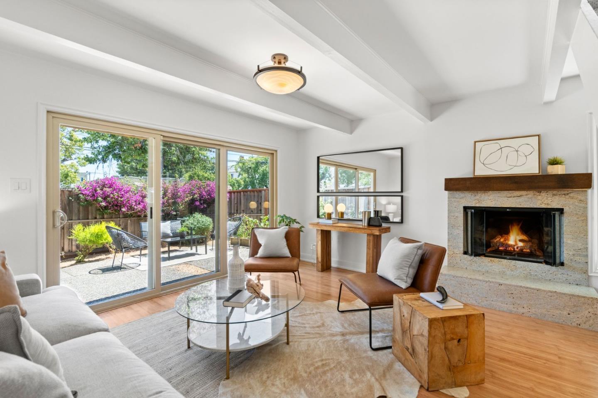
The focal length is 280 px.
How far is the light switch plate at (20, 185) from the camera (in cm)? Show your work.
Opposite edges: (10, 185), (30, 185)
Real size: about 17.5 cm
Apparent size = 30 - 10 = 20 px
Distance from the camera = focal length * real size / apparent size = 280 * 17.5 / 20 = 245.0 cm
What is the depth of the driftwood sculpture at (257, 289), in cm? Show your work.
Opposite edges: (257, 274), (268, 301)
Real size: about 23.6 cm
Apparent size = sqrt((268 - 257)^2 + (301 - 274)^2) = 29 px
Distance from the camera = focal length * real size / apparent size = 280 * 23.6 / 29 = 227.9 cm
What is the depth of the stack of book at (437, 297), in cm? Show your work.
Opposite edges: (421, 292), (460, 308)
Real size: about 28.8 cm
Apparent size = sqrt((460 - 421)^2 + (308 - 292)^2) = 42 px
Distance from the camera = focal length * real size / apparent size = 280 * 28.8 / 42 = 192.0 cm
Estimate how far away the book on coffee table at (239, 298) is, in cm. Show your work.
Opposite edges: (225, 306), (246, 290)
Real size: about 20.6 cm
Apparent size = sqrt((246 - 225)^2 + (306 - 290)^2) = 26 px
Distance from the camera = focal length * real size / apparent size = 280 * 20.6 / 26 = 221.8 cm
